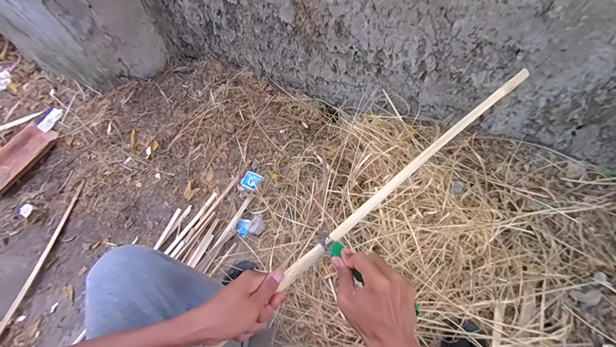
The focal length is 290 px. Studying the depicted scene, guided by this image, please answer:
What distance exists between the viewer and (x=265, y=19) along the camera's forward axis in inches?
38.90

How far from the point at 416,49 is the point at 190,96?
84.3 centimetres

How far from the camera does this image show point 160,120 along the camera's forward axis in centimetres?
114.1

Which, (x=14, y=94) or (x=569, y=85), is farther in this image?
(x=14, y=94)

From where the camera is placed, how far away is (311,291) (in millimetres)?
812

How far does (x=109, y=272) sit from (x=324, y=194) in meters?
0.614

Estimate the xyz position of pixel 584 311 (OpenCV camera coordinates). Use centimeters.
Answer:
(69.9, 34.9, 74.1)

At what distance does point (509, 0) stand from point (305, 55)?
58.8 centimetres

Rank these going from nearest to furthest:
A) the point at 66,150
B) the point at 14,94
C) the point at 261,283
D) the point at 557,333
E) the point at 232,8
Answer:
the point at 261,283 < the point at 557,333 < the point at 232,8 < the point at 66,150 < the point at 14,94

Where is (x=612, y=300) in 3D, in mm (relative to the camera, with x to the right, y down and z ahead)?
(776, 323, 746)

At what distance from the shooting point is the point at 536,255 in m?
0.789

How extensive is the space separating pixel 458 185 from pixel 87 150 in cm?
135.1

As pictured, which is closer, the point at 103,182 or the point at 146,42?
the point at 103,182

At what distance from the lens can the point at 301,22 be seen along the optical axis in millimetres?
936

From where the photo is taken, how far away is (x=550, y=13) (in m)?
0.661

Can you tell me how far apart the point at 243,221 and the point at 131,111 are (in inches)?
26.11

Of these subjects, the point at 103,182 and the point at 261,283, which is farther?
the point at 103,182

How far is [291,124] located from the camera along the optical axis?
1.109 meters

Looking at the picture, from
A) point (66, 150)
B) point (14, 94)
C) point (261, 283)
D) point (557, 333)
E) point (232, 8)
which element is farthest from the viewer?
point (14, 94)

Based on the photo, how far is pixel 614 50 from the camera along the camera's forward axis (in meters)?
0.667

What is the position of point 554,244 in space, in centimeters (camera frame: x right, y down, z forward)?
(67.8, 19.4, 80.5)

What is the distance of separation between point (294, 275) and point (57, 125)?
132.0 centimetres

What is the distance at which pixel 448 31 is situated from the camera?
0.784 m
